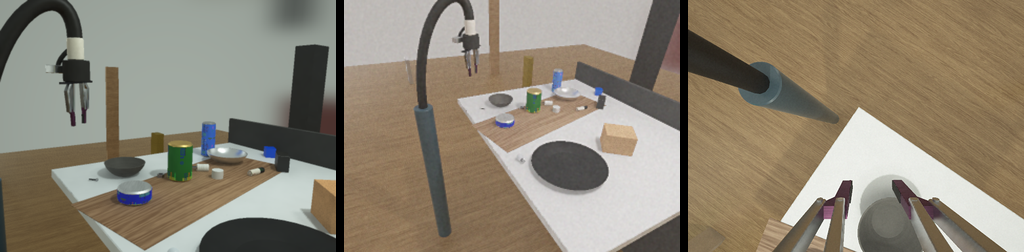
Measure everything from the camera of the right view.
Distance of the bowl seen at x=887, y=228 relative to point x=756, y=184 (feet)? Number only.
4.4
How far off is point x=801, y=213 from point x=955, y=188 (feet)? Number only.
1.1
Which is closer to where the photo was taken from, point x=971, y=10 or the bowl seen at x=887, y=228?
bowl seen at x=887, y=228
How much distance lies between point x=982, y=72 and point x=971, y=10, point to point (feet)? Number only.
1.8
